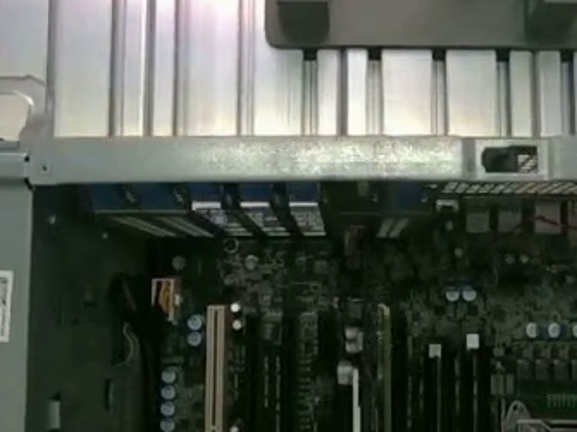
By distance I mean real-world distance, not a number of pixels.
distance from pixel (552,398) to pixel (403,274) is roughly 0.11 metres
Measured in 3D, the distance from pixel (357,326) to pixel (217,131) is 0.15 metres.
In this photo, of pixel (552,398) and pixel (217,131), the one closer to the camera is pixel (552,398).
